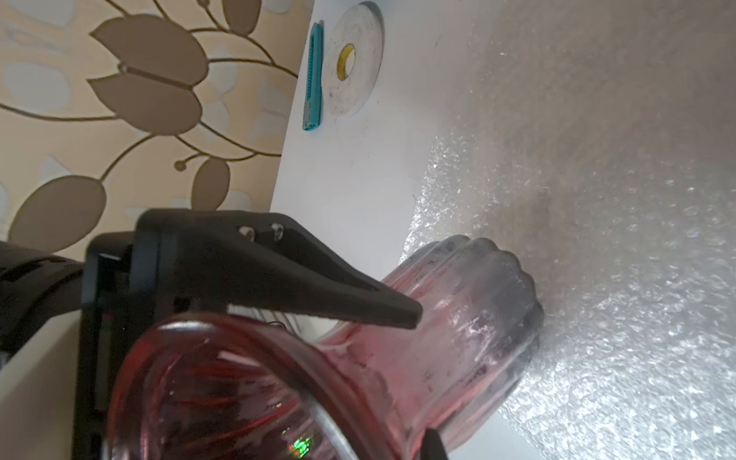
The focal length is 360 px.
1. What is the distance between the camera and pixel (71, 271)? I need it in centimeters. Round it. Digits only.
18
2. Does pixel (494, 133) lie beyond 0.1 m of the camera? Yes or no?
yes
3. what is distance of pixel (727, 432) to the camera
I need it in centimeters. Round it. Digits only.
16
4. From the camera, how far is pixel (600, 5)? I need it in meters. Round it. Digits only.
0.22
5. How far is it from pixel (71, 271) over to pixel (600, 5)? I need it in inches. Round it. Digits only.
13
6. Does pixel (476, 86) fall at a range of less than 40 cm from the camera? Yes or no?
yes
